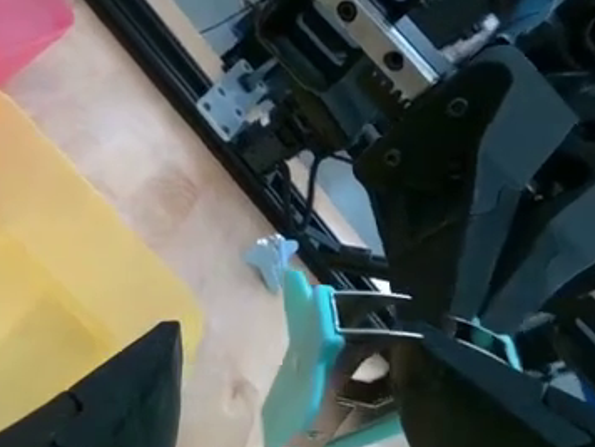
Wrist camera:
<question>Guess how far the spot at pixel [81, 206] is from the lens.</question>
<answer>About 30.2 cm.</answer>
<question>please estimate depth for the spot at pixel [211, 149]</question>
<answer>About 56.7 cm.</answer>
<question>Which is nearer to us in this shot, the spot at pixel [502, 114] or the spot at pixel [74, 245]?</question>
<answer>The spot at pixel [502, 114].</answer>
